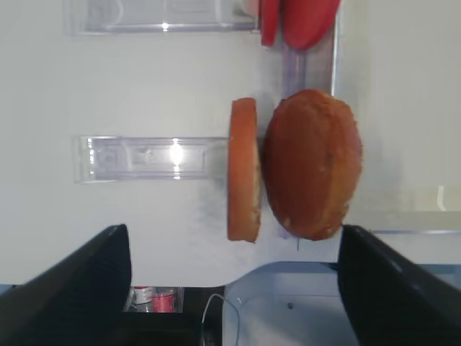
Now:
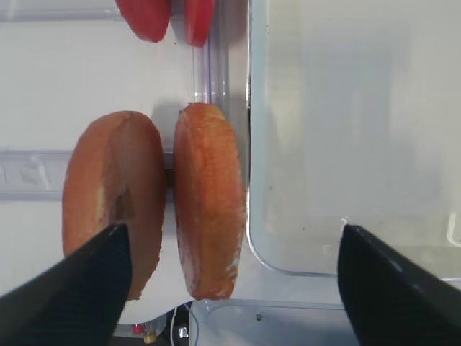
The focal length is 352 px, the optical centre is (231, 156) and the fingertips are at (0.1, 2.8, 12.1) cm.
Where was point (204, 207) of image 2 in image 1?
[335, 156]
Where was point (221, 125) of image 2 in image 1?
[339, 102]
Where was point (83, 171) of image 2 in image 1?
[243, 134]
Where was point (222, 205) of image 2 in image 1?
[348, 154]
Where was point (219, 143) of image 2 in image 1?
[341, 112]
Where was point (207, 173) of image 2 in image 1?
[336, 132]
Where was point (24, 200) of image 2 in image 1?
[132, 179]
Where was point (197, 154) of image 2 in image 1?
[323, 121]
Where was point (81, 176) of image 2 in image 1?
[242, 137]
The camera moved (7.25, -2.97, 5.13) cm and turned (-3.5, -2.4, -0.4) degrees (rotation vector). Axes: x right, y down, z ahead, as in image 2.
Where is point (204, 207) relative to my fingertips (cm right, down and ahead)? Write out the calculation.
Same point in image 1: (335, 156)
Lens distortion: small
With the camera's turn undone = (335, 156) rotated by (3.5, 2.4, 0.4) degrees = (352, 135)
Shift in x = 352 - 204 = 148 px
Pixels from centre = 352 - 231 = 121 px
Depth = (focal length · move right - pixels from centre · move ahead) / shift = (352 · 7.25 - 121 · 5.13) / 148 = (2552 - 620.73) / 148 = 1931.27 / 148 = 13.0 cm
Right of the camera = (x - centre x) · depth / focal length = (204 - 231) · 13.0 / 352 = -1.0 cm
Down from the camera = (y - centre y) · depth / focal length = (207 - 156) · 13.0 / 352 = 1.9 cm
From the fingertips = (right, down, depth) - fingertips = (-1.0, 1.9, 13.0) - (0.1, 2.8, 12.1) = (-1.1, -0.9, 0.9) cm
If I closed now, would that point be between the fingertips? maybe
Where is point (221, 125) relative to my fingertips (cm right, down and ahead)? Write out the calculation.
Same point in image 1: (339, 102)
Lens distortion: small
With the camera's turn undone = (339, 102) rotated by (3.5, 2.4, 0.4) degrees = (357, 80)
Shift in x = 357 - 221 = 136 px
Pixels from centre = 357 - 231 = 126 px
Depth = (focal length · move right - pixels from centre · move ahead) / shift = (352 · 7.25 - 126 · 5.13) / 136 = (2552 - 646.38) / 136 = 1905.62 / 136 = 14.0 cm
Right of the camera = (x - centre x) · depth / focal length = (221 - 231) · 14.0 / 352 = -0.4 cm
Down from the camera = (y - centre y) · depth / focal length = (125 - 156) · 14.0 / 352 = -1.2 cm
From the fingertips = (right, down, depth) - fingertips = (-0.4, -1.2, 14.0) - (0.1, 2.8, 12.1) = (-0.5, -4.0, 1.9) cm
If I closed now, would that point be between the fingertips? no
